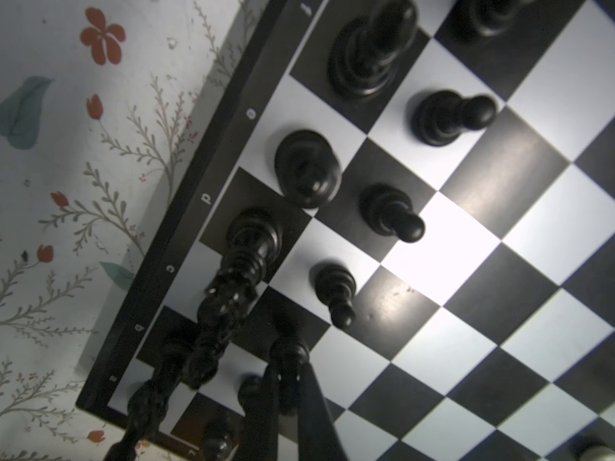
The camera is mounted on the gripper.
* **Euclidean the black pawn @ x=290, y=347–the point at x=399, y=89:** 9 centimetres
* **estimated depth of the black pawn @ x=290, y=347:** 10 centimetres
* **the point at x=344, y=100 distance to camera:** 9 centimetres
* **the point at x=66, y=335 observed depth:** 12 centimetres
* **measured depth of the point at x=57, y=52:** 9 centimetres
